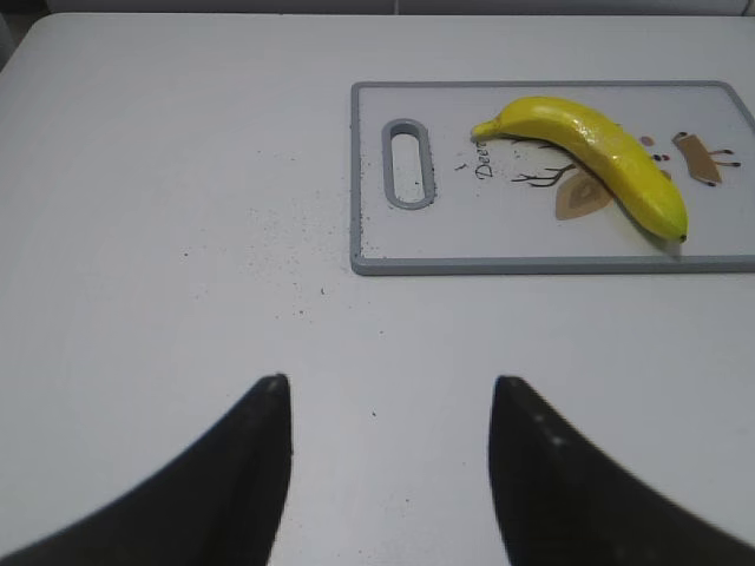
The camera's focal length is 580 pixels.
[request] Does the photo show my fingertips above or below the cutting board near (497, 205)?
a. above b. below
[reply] b. below
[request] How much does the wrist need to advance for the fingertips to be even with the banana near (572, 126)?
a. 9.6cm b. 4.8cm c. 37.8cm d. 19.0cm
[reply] c. 37.8cm
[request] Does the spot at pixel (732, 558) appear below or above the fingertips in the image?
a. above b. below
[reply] b. below
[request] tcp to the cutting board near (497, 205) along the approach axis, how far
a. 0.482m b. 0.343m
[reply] b. 0.343m
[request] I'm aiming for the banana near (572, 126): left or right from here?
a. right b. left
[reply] a. right
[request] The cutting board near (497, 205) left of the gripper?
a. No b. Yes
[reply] a. No
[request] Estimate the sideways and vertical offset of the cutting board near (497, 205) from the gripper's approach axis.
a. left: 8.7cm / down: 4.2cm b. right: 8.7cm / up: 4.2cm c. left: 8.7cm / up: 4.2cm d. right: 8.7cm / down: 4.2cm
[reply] d. right: 8.7cm / down: 4.2cm
